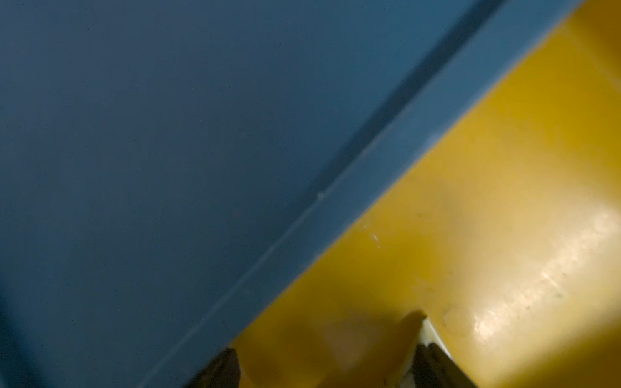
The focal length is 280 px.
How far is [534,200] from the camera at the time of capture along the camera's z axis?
9.6 cm

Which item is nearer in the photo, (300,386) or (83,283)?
(83,283)

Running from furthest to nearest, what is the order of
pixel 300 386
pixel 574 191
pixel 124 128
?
pixel 300 386
pixel 574 191
pixel 124 128

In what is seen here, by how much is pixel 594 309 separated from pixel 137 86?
15.5 centimetres

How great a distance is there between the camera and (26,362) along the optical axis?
0.248 ft

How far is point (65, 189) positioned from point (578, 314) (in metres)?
0.163

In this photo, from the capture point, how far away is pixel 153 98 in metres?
0.063

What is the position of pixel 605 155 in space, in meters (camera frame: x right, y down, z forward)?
(0.103, -0.013, 0.092)

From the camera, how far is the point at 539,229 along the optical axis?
0.096 metres

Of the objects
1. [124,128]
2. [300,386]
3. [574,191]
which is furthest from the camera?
[300,386]

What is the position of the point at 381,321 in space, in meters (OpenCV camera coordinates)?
(0.029, 0.049, 0.111)

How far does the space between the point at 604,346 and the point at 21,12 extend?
8.04 inches

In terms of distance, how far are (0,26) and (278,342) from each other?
0.133 meters

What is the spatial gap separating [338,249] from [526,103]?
8.7cm

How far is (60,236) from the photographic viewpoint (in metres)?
0.073

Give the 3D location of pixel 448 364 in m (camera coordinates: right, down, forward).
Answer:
(0.039, 0.045, 0.076)

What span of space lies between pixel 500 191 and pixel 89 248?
0.126m

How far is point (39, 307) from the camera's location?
0.245 ft

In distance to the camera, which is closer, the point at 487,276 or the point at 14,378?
the point at 14,378

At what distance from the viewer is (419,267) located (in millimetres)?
107

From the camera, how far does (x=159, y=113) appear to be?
0.205 ft

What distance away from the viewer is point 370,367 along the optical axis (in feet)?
0.366
